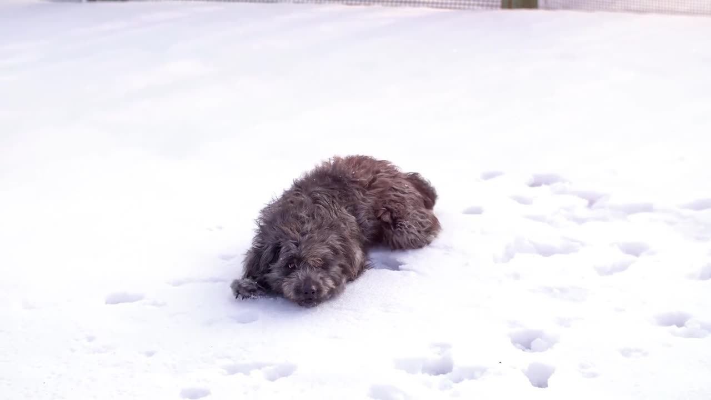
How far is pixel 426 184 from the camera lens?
4.20 metres

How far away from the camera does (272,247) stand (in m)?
3.44

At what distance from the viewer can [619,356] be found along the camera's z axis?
111 inches

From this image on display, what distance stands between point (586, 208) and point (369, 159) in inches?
51.4

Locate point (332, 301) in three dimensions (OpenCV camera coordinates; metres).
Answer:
(-0.11, 0.48, 3.37)

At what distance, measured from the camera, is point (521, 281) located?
11.2 feet

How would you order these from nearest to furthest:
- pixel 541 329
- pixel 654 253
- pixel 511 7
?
pixel 541 329, pixel 654 253, pixel 511 7

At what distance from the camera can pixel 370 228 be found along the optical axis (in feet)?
12.4

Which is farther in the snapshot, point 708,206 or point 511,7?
point 511,7

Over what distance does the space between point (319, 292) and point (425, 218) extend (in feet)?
2.79

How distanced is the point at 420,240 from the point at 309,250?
2.30ft

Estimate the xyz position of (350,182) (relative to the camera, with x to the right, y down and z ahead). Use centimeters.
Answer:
(-3, -10, 383)

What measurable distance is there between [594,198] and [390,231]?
4.39 feet

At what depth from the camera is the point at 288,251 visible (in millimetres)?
3381

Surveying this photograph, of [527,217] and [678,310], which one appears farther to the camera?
[527,217]

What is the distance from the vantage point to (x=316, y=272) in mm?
3307

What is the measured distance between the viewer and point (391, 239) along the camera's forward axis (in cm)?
380

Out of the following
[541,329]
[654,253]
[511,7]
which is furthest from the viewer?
[511,7]

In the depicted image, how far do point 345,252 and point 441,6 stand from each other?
18.9ft

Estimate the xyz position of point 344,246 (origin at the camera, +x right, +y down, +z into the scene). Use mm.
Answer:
(-56, 229, 3482)

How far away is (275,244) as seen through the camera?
3.44 meters

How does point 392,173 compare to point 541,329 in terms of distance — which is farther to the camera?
point 392,173

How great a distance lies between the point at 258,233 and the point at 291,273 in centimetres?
34
